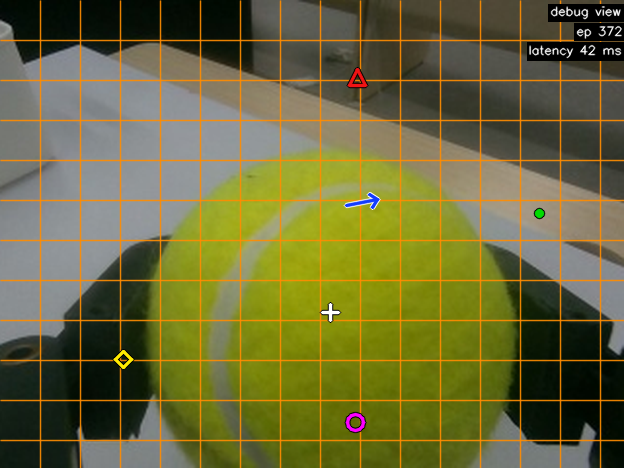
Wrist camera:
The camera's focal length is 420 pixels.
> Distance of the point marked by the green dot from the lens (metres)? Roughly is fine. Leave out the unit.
0.32
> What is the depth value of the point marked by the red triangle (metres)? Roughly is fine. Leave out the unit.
1.72
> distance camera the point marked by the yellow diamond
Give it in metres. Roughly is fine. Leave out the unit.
0.06
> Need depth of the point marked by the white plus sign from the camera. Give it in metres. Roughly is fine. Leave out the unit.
0.06
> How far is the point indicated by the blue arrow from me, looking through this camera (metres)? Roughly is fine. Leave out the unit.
0.06
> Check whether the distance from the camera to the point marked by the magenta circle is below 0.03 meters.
no
